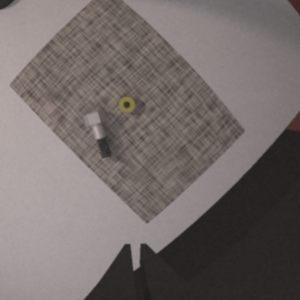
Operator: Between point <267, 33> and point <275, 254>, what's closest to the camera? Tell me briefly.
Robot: point <267, 33>
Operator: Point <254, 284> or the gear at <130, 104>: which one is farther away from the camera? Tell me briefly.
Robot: Point <254, 284>, by depth.
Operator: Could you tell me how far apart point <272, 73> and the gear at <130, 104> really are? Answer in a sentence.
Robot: My estimate is 285 mm.
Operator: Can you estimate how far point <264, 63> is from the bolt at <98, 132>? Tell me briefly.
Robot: Around 338 mm, point to point.
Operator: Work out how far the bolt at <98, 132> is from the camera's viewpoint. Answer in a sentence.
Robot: I'd estimate 394 mm.
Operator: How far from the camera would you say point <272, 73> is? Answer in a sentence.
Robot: It's roughly 435 mm from the lens.
